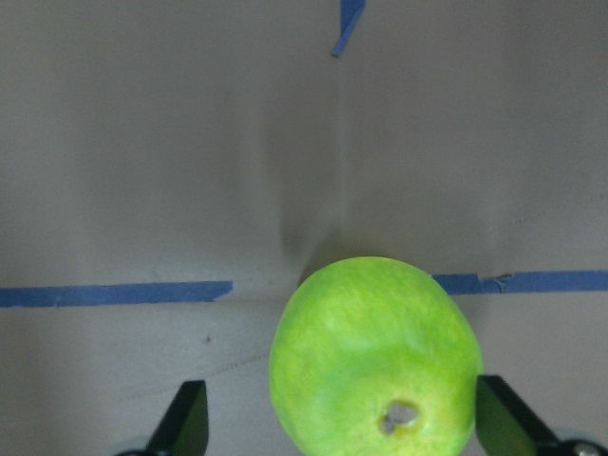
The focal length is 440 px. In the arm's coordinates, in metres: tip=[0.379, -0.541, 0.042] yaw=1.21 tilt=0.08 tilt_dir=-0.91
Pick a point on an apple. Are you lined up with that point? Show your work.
Apple: at (376, 365)
Spot straight below the gripper: (338, 387)
Gap right in the image ≈ 0.012 m
Gap up in the image ≈ 0.016 m
Image right, in the arm's axes = (cos(yaw), sin(yaw)) = (cos(1.21), sin(1.21)) = (0.353, 0.936)
Image up, in the arm's axes = (-sin(yaw), cos(yaw)) = (-0.936, 0.353)
Move = gap right × image right + gap up × image up = 0.012 × (0.353, 0.936) + 0.016 × (-0.936, 0.353) = (-0.011, 0.017) m
New position = tip + move = (0.379, -0.541) + (-0.011, 0.017) = (0.368, -0.524) m
Distance to move = √((-0.011)² + 0.017²) = 0.02025 m
Lined up (within 0.02 m)? 0.02025 ≥ 0.02, so no
